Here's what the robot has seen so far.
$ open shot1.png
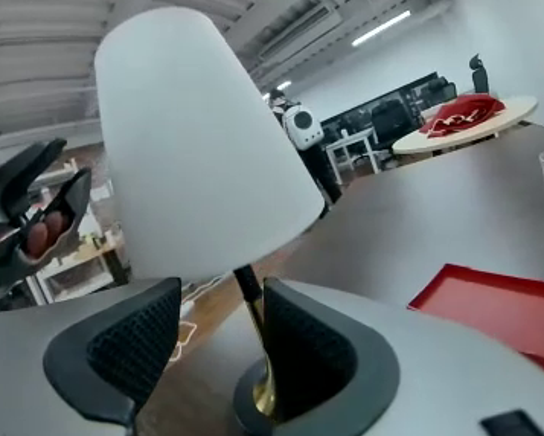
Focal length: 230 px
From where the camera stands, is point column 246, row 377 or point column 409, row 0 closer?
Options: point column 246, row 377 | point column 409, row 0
point column 246, row 377
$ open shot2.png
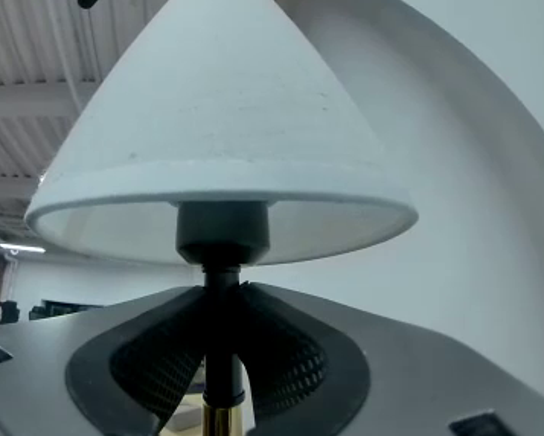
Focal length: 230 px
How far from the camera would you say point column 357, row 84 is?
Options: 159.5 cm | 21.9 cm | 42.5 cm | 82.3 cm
82.3 cm
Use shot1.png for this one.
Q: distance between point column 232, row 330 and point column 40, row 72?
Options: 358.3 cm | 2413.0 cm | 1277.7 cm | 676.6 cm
358.3 cm
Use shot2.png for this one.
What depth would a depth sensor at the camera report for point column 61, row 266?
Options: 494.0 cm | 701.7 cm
494.0 cm
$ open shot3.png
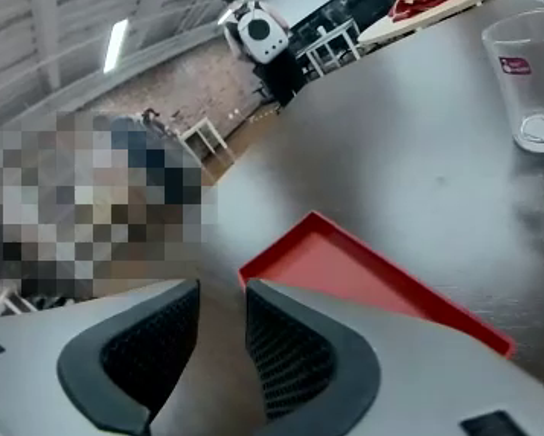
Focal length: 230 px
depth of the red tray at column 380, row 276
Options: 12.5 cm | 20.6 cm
20.6 cm
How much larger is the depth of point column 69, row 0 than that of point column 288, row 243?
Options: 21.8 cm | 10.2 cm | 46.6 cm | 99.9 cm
99.9 cm
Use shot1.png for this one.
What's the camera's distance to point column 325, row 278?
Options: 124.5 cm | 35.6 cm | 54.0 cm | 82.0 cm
54.0 cm
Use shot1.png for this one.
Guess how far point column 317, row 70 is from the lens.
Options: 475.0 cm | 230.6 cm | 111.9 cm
475.0 cm
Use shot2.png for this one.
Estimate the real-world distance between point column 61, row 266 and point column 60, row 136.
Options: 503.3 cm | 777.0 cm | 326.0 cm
503.3 cm
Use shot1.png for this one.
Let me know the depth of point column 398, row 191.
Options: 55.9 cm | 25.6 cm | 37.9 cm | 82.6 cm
82.6 cm
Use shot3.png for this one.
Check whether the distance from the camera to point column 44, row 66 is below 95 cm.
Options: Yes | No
No
